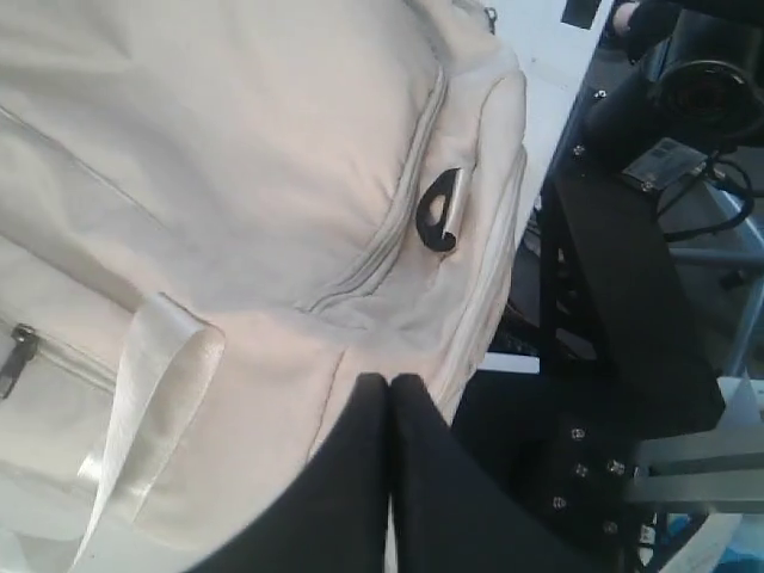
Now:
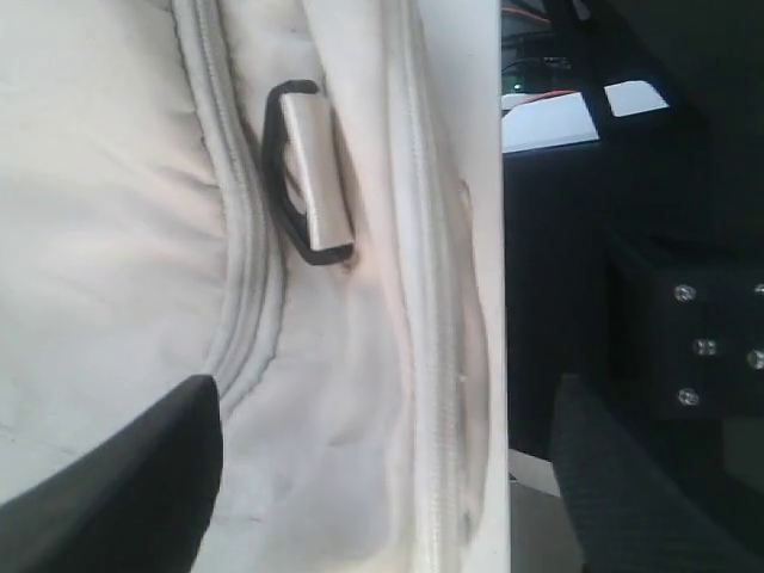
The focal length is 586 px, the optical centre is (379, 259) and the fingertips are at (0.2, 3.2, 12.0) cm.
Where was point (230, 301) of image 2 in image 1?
[364, 256]
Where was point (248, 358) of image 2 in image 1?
[360, 286]
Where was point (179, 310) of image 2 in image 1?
[331, 252]
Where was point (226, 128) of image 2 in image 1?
[413, 178]
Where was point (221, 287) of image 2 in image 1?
[362, 249]
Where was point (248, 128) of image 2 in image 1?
[418, 183]
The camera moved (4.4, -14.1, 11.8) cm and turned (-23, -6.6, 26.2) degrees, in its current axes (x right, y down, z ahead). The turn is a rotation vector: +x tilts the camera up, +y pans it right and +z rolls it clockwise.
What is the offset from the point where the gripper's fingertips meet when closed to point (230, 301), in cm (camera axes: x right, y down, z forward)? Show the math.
Same point in image 1: (364, 256)
Lens distortion: small
Corrected for the turn = (364, 256) rotated by (23, 6.6, -26.2) degrees = (375, 7)
Disparity in y = 7 - 301 = -294 px
Pixels from centre = 7 - 259 = -252 px
Depth = (focal length * move down - pixels from centre * move ahead) / disparity = (586 * (-14.1) - (-252) * 11.8) / (-294) = (-8262.6 - (-2973.6)) / (-294) = -5289 / (-294) = 18.0 cm
Right of the camera = (x - centre x) * depth / focal length = (230 - 379) * 18.0 / 586 = -4.6 cm
Down from the camera = (y - centre y) * depth / focal length = (301 - 259) * 18.0 / 586 = 1.3 cm
Offset = (right, down, depth) - fingertips = (-4.6, 1.3, 18.0) - (0.2, 3.2, 12.0) = (-4.8, -1.9, 6.0) cm
Would the fingertips close on that exact spot? no
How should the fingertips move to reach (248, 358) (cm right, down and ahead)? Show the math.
Same point in image 1: (360, 286)
Lens distortion: small
Corrected for the turn = (360, 286) rotated by (23, 6.6, -26.2) degrees = (386, 40)
Disparity in y = 40 - 358 = -318 px
Pixels from centre = 40 - 259 = -219 px
Depth = (focal length * move down - pixels from centre * move ahead) / disparity = (586 * (-14.1) - (-219) * 11.8) / (-318) = (-8262.6 - (-2584.2)) / (-318) = -5678.4 / (-318) = 17.9 cm
Right of the camera = (x - centre x) * depth / focal length = (248 - 379) * 17.9 / 586 = -4.0 cm
Down from the camera = (y - centre y) * depth / focal length = (358 - 259) * 17.9 / 586 = 3.0 cm
Offset = (right, down, depth) - fingertips = (-4.0, 3.0, 17.9) - (0.2, 3.2, 12.0) = (-4.2, -0.2, 5.9) cm
Would the fingertips close on that exact spot? no
